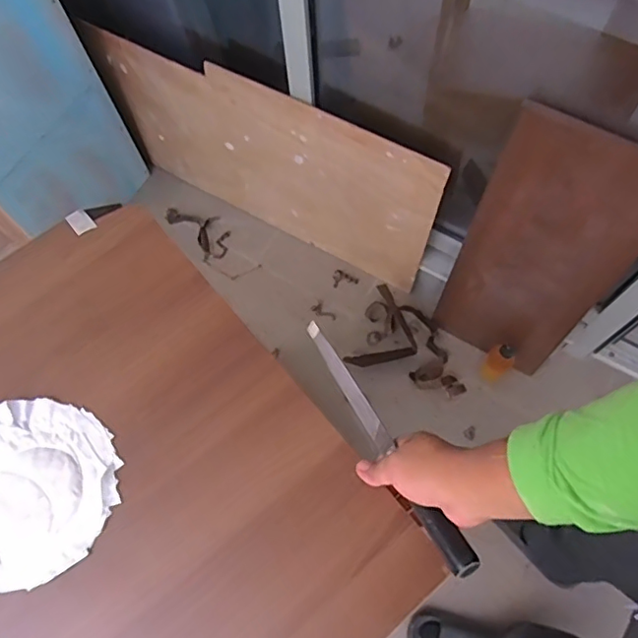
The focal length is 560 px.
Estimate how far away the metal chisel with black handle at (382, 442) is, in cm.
56.6
